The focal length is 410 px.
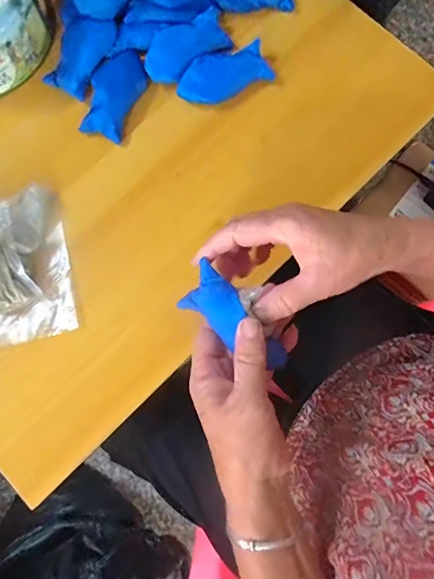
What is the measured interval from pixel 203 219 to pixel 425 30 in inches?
38.59

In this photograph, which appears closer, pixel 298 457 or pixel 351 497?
pixel 351 497

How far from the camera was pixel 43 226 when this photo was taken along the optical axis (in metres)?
0.406

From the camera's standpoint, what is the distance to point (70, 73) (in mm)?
434

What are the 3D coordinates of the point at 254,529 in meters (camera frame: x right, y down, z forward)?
(0.025, 0.159, 0.271)

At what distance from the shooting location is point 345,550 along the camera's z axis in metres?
0.285

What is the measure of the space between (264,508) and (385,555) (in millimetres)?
77

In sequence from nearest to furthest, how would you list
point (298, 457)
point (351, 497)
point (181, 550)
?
point (351, 497)
point (298, 457)
point (181, 550)

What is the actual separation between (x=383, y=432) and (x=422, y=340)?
143 millimetres

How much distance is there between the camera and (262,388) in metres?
0.274

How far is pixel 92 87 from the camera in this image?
436 millimetres

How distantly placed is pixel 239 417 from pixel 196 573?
1.008ft

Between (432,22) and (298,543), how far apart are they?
1.249 m

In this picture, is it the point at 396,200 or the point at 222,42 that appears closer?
the point at 222,42

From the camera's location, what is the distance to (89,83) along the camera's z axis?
438mm

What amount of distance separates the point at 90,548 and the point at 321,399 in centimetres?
49.7

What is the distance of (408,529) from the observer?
251 millimetres

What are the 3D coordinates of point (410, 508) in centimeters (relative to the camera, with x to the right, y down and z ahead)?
(12.6, 14.2, 26.5)

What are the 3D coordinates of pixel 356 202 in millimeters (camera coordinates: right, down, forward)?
(224, -139, 652)

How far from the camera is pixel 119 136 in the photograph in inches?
16.83

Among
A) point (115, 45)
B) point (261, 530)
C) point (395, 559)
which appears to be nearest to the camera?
point (395, 559)

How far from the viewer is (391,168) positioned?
0.671 m
